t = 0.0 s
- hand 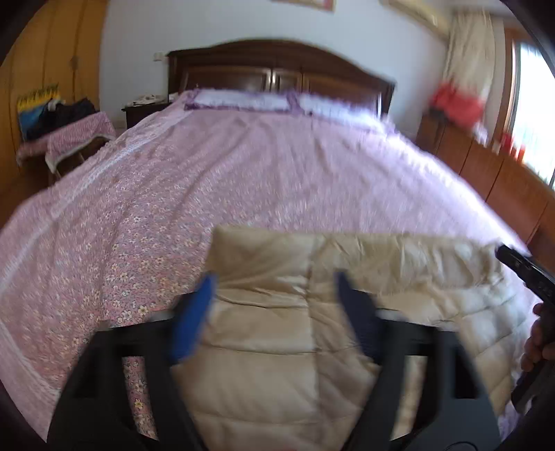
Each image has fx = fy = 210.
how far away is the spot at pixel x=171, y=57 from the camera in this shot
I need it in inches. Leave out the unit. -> 48.9
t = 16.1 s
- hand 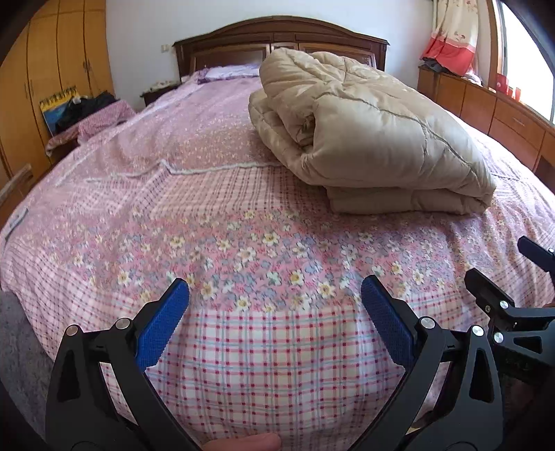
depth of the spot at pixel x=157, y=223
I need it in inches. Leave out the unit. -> 6.7
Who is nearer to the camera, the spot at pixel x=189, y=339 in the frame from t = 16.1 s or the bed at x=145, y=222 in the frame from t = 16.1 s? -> spot at pixel x=189, y=339 in the frame from t = 16.1 s
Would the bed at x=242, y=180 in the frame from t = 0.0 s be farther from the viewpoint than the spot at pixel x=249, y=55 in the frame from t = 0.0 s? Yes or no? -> no
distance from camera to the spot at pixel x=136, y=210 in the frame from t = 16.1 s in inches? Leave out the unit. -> 6.8
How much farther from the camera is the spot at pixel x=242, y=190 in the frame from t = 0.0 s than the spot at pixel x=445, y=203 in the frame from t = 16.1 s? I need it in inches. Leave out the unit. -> 8.4
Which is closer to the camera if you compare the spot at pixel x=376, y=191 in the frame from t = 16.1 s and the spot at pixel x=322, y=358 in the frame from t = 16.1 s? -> spot at pixel x=322, y=358 in the frame from t = 16.1 s
